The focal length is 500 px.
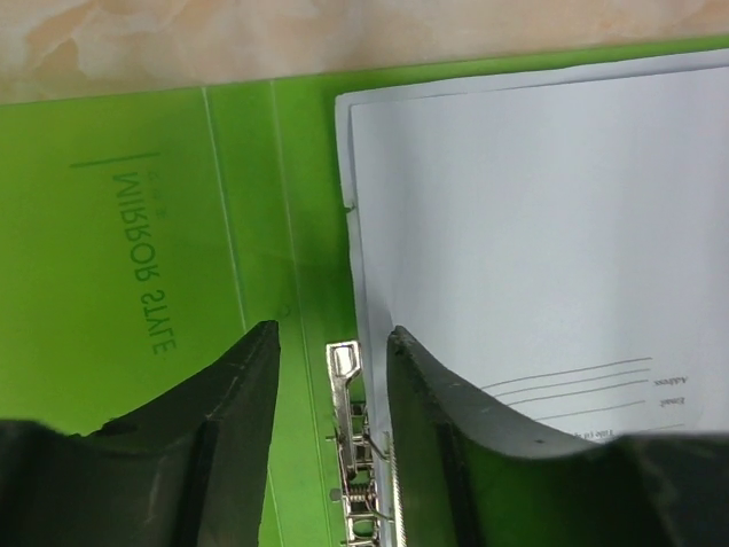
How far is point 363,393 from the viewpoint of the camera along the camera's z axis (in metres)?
0.17

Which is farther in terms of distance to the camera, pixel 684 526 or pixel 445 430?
pixel 445 430

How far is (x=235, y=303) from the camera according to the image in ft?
0.50

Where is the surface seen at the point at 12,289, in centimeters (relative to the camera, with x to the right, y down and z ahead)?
(-10.4, 0.5, 13.8)

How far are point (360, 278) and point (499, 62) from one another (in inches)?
2.88

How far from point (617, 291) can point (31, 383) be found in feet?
0.63

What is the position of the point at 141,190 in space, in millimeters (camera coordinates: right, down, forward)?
(-63, -23, 135)

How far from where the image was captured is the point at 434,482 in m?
0.07

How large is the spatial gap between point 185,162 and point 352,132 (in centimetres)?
4.8

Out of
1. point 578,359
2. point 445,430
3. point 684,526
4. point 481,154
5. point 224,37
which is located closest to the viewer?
point 684,526

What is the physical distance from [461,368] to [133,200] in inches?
4.61

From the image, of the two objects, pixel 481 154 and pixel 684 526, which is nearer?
pixel 684 526

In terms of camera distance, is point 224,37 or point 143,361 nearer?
point 224,37

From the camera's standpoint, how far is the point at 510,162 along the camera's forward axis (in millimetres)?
150

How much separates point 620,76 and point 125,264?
0.506ft

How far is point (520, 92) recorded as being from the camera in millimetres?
144

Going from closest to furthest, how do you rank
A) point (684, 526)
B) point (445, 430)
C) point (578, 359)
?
point (684, 526), point (445, 430), point (578, 359)

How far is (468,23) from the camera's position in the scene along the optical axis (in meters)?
0.14

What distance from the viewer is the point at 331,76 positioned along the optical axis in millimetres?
135

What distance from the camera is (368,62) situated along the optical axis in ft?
0.44

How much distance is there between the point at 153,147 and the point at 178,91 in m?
0.02

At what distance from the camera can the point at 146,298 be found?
14.6cm

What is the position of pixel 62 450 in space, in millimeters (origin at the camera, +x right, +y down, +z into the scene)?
(-23, 14, 37)
